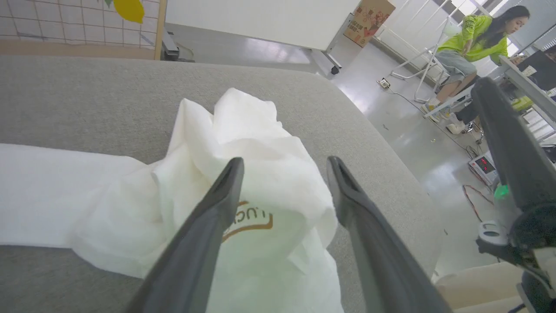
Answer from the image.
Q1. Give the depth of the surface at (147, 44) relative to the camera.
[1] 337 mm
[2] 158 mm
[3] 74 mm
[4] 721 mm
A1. 4

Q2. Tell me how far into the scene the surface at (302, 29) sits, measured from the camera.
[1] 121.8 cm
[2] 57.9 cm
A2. 1

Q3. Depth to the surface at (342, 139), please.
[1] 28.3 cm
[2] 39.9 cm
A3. 2

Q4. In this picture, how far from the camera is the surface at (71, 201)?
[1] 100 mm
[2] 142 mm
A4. 2

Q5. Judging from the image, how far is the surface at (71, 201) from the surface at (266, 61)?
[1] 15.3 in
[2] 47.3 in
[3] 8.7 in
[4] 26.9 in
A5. 2

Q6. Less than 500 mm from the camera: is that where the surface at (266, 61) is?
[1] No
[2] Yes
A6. 1

